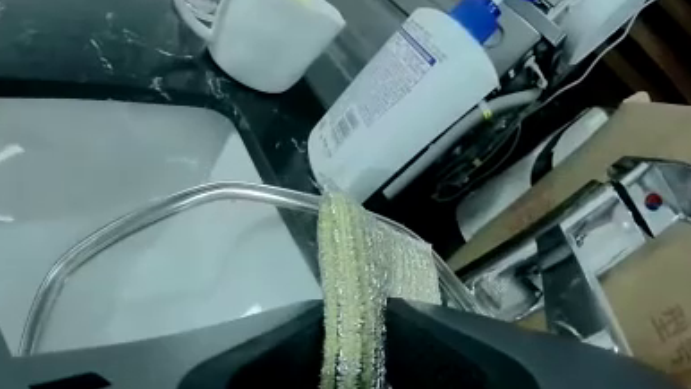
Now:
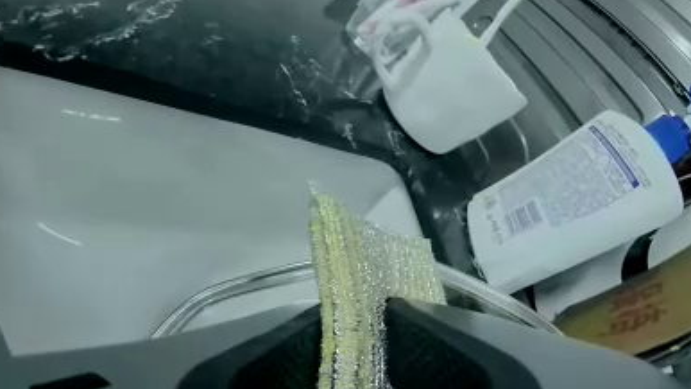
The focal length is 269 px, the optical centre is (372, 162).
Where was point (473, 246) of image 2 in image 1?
[312, 168]
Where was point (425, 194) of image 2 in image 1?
[251, 129]
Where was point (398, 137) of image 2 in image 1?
[221, 82]
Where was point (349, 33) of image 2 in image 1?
[177, 0]
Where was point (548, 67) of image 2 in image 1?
[409, 3]
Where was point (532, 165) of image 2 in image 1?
[356, 80]
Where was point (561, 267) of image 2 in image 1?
[398, 166]
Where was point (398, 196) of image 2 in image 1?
[232, 138]
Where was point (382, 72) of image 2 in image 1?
[196, 25]
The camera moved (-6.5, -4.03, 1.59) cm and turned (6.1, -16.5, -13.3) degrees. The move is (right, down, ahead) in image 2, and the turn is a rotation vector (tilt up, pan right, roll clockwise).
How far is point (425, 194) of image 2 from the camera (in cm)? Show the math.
Same point in image 1: (251, 129)
Lens distortion: small
Without the rotation = (251, 129) rotated by (-6.1, 16.5, 13.3) degrees = (342, 143)
Disparity in x = 342 - 425 = -83 px
Pixels from centre = 342 - 372 = -30 px
Depth = (focal length · move right - pixels from centre · move ahead) / disparity = (269 · (-6.5) - (-30) · 1.59) / (-83) = (-1748.5 - (-47.7)) / (-83) = -1700.8 / (-83) = 20.5 cm
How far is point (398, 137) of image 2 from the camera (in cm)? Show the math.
Same point in image 1: (221, 82)
Lens distortion: too large to triangulate
Depth by eye ≈ 21.4 cm
